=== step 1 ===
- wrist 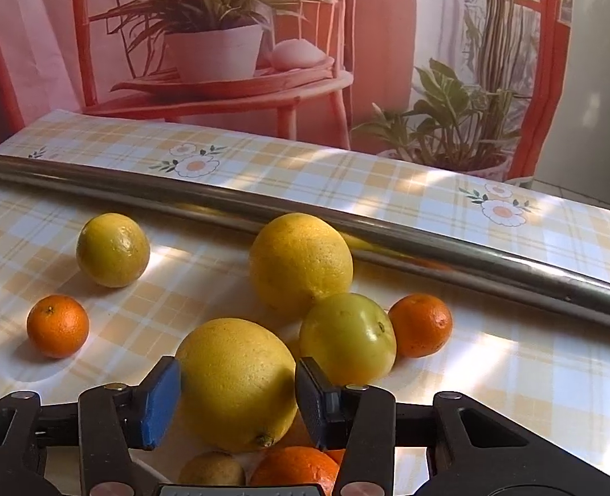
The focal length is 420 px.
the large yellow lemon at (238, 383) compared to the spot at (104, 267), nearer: The large yellow lemon at (238, 383)
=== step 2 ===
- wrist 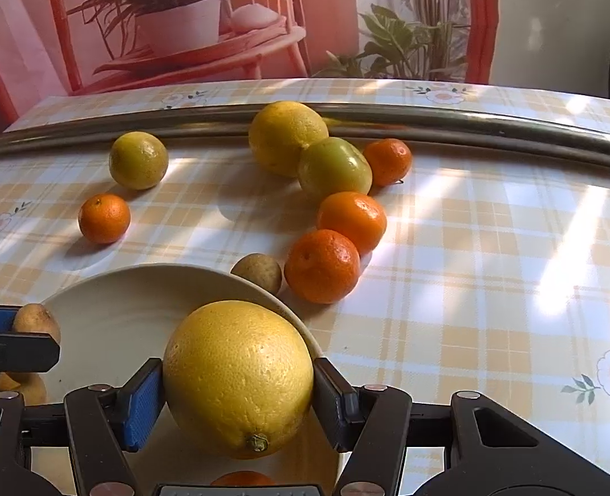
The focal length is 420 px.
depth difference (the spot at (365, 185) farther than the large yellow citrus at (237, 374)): 6 inches
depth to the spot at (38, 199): 13 inches
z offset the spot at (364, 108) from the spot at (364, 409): 9 inches
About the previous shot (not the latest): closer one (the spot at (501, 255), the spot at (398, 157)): The spot at (501, 255)
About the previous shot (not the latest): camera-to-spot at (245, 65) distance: 23 inches
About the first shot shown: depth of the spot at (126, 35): 20 inches
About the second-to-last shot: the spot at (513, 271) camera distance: 9 inches
